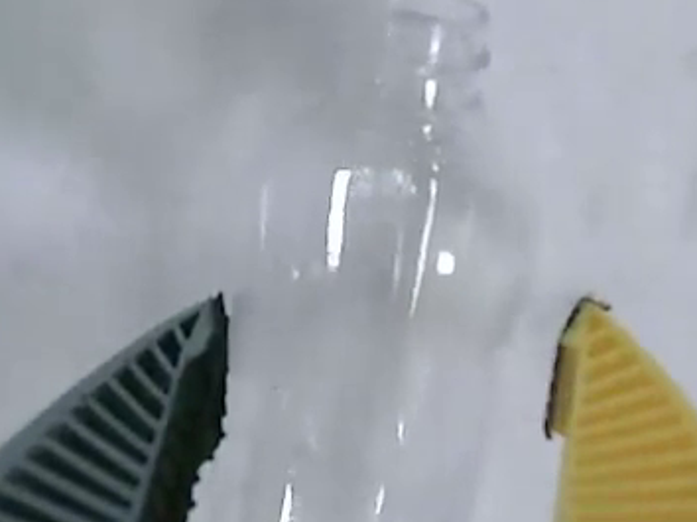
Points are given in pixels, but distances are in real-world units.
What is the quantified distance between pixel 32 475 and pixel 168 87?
0.202 ft

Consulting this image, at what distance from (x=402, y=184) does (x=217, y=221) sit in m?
0.031

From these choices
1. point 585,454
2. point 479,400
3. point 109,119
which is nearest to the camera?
point 585,454

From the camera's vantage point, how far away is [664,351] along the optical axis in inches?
6.36

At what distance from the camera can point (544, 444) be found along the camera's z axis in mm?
171

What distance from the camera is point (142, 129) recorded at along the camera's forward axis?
0.441 ft

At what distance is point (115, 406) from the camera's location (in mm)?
105

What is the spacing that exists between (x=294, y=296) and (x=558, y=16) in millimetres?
62

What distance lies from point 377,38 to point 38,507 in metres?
0.078

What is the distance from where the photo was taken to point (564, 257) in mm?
150

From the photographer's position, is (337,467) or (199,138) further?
(337,467)

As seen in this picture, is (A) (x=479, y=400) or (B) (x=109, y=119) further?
(A) (x=479, y=400)

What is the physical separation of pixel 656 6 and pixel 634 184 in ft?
0.093

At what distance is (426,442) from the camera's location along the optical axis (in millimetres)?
169

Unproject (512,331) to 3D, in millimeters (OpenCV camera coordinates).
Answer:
(28, 12, 157)

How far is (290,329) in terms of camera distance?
6.10 inches

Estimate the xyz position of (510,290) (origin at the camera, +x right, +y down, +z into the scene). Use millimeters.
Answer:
(27, 5, 153)

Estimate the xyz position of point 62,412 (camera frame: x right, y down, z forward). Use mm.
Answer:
(-33, 17, 103)

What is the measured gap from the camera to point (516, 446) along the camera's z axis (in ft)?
0.560

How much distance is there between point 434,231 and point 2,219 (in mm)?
70

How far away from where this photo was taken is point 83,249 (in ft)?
0.474

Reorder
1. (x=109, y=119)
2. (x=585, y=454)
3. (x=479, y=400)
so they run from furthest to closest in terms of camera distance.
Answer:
(x=479, y=400), (x=109, y=119), (x=585, y=454)

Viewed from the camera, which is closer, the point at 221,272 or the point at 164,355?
the point at 164,355
